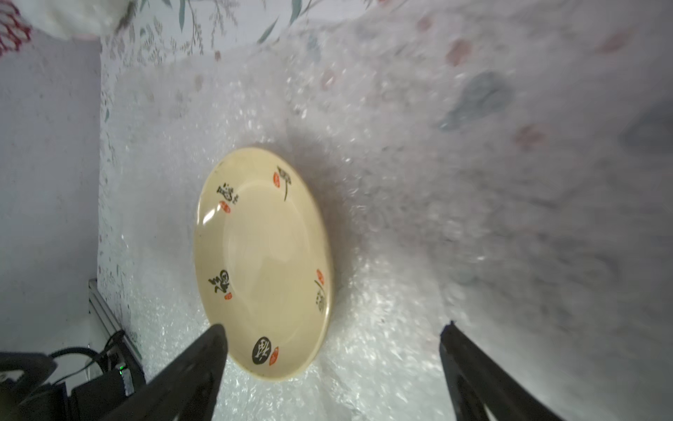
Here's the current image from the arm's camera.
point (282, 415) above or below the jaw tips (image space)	below
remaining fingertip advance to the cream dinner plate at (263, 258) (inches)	3.4
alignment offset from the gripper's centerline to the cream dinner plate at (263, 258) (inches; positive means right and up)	(-2.3, -1.2)
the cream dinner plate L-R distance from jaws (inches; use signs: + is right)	-2.3
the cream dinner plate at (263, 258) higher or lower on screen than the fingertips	higher
